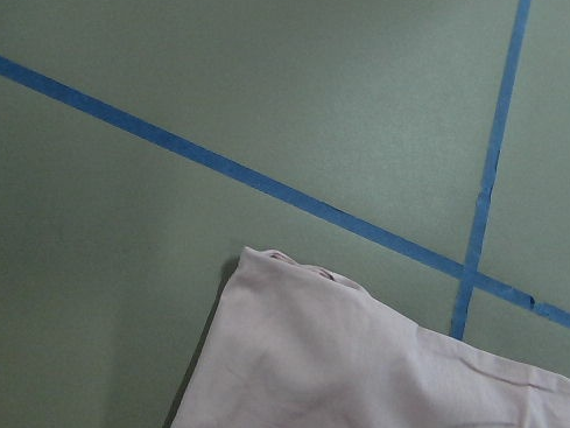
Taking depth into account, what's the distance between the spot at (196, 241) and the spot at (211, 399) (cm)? 8.3 centimetres
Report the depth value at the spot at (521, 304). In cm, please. 35.1 centimetres
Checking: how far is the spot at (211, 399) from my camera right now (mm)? 276 millimetres
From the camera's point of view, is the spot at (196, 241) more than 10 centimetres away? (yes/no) yes
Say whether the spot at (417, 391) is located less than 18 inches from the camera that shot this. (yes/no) yes
